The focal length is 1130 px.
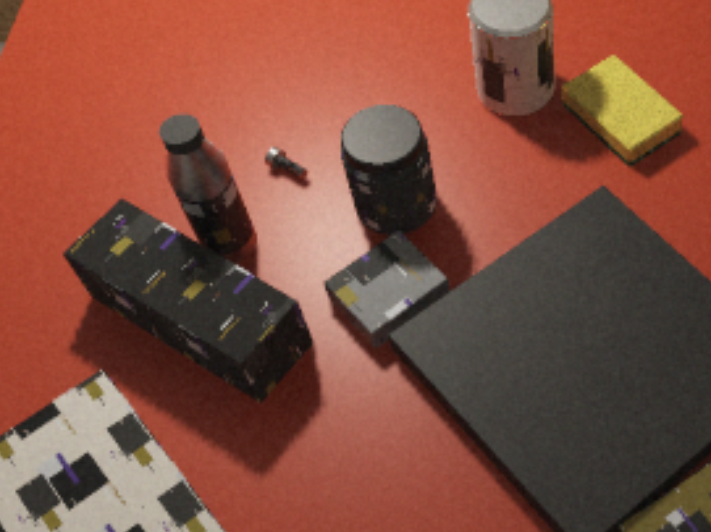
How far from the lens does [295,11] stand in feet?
3.832

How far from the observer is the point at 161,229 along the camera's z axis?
95.4 cm

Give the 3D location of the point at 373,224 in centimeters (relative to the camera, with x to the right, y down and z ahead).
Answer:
(1.7, -3.6, 98.2)

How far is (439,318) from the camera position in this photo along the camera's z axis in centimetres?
91.1

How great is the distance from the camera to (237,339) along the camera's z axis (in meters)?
0.884

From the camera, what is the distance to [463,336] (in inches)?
35.37

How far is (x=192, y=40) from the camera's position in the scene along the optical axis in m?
1.165

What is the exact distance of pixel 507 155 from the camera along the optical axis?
3.361 feet

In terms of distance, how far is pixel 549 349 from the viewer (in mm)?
879

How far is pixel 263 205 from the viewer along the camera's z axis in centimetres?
103.5
